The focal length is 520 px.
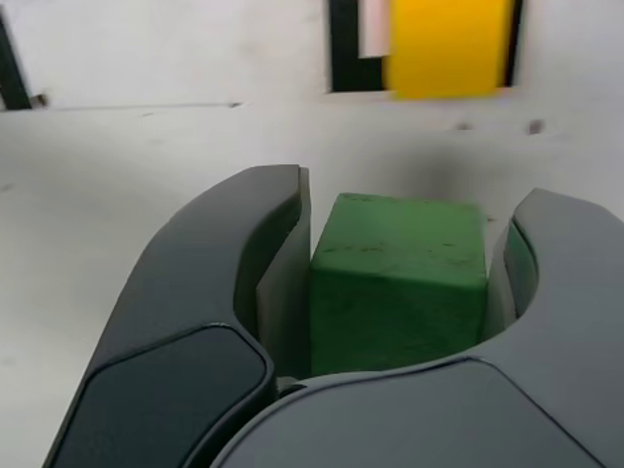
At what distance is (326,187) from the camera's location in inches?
11.94

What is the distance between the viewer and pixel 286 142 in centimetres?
29.1

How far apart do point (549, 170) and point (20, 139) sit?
0.305 meters

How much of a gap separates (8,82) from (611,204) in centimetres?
34.8

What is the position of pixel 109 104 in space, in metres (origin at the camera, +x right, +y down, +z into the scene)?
(-0.114, -0.073, 0.286)

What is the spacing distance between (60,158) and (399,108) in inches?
7.90

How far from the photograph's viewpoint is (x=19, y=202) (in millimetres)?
321

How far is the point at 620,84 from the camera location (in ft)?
0.871

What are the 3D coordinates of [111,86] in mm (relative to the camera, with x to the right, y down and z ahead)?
(-111, -81, 281)

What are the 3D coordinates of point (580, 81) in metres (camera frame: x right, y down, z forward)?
(0.136, -0.077, 0.266)

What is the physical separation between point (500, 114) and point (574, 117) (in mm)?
38

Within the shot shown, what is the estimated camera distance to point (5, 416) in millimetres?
424

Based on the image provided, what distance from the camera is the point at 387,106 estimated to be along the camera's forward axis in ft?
0.912

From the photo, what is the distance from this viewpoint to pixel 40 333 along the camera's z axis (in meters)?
0.375

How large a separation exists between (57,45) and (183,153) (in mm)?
87

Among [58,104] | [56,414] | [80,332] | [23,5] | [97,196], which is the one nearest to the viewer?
[23,5]

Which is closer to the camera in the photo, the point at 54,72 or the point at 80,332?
the point at 54,72

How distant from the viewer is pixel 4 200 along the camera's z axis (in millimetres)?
321

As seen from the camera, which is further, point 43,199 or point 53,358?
point 53,358

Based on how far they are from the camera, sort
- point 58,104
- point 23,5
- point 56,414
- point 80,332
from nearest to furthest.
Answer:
point 23,5, point 58,104, point 80,332, point 56,414

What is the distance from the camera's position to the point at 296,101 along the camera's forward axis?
27.9cm

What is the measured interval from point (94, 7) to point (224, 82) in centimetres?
7.6

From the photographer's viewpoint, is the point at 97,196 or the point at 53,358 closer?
the point at 97,196
